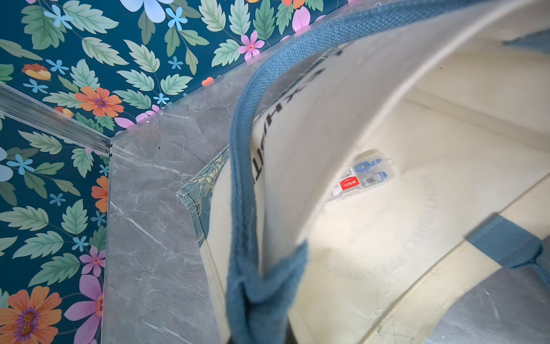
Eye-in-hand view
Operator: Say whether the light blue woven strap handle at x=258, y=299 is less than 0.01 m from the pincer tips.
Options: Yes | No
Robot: No
